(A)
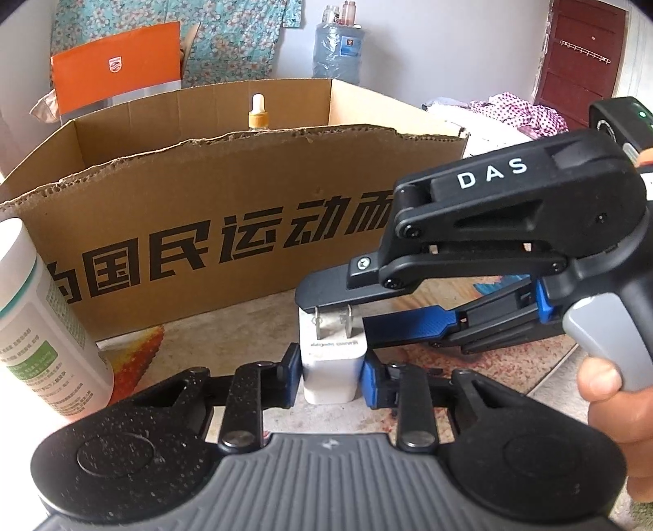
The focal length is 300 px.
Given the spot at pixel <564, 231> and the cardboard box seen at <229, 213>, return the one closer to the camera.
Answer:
the spot at pixel <564, 231>
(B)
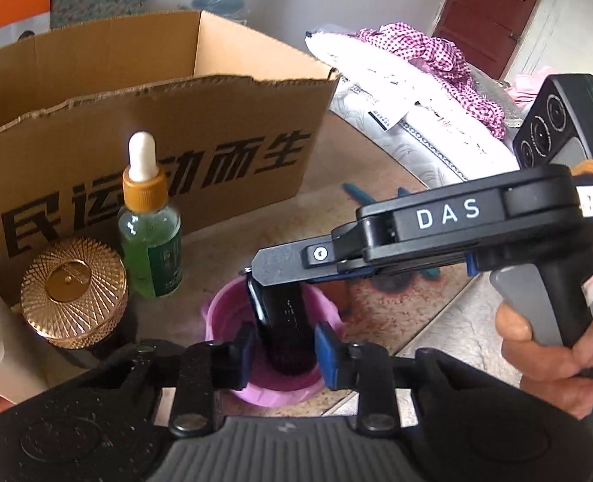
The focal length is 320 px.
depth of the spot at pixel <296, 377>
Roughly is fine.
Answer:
approximately 14 cm
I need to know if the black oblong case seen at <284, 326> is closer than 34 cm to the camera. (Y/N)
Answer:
Y
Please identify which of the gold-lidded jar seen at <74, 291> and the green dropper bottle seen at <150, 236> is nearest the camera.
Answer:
the gold-lidded jar
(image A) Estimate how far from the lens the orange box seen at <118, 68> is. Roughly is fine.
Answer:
approximately 61 cm
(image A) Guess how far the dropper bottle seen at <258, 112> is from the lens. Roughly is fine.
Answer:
approximately 27 cm
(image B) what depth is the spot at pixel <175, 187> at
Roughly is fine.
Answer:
approximately 18 cm
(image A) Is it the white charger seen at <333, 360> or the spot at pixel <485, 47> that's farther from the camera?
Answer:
the spot at pixel <485, 47>
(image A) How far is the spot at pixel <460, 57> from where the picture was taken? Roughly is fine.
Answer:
approximately 164 cm
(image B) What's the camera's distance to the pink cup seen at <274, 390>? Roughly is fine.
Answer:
approximately 13 cm
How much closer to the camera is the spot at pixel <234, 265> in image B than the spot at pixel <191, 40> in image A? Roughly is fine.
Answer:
49 cm
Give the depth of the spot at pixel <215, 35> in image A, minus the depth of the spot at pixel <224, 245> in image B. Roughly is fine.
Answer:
90 cm
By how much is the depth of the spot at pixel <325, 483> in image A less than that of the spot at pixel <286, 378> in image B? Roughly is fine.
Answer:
9 cm
